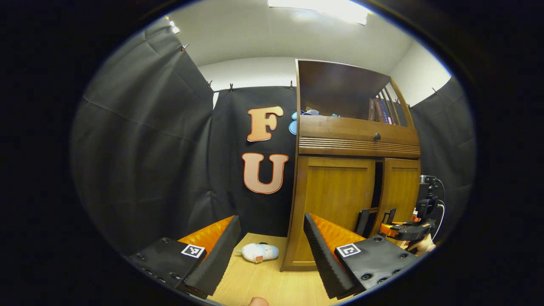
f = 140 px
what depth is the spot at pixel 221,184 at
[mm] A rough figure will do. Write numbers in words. Nine hundred forty millimetres
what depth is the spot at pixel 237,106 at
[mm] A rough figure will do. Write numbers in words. One thousand eighty-three millimetres
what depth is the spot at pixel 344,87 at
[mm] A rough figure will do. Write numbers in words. Seven hundred eleven millimetres
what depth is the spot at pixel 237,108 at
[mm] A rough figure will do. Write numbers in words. One thousand seventy-six millimetres
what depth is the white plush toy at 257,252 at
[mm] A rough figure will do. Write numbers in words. Four hundred seventy-seven millimetres
